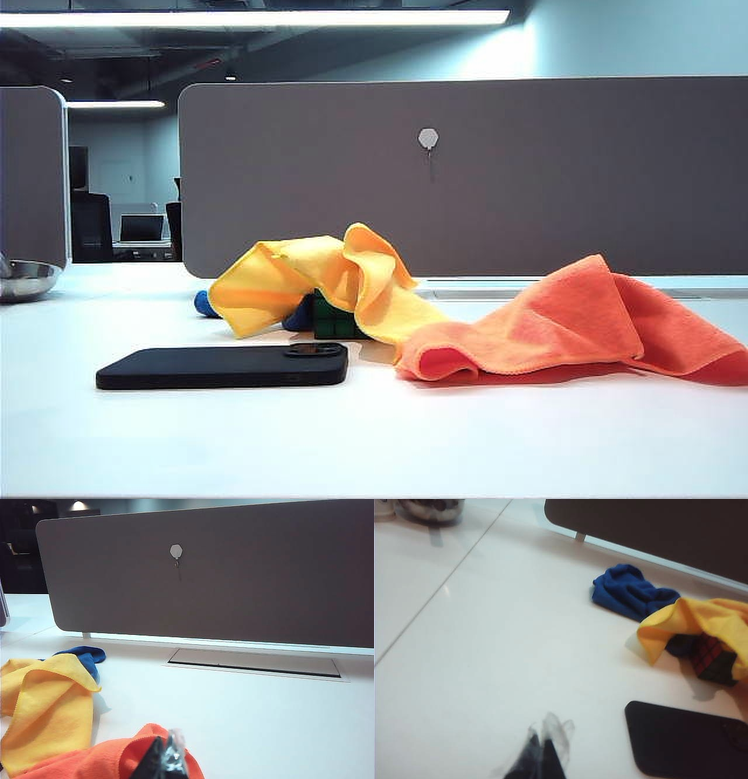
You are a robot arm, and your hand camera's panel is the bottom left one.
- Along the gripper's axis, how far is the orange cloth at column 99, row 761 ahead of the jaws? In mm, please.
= 94
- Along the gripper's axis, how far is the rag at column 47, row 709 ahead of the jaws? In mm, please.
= 194
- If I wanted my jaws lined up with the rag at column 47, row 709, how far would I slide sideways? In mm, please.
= 191 to the left
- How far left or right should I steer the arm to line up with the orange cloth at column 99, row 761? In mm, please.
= 81 to the left
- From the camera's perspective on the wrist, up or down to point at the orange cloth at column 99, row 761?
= down
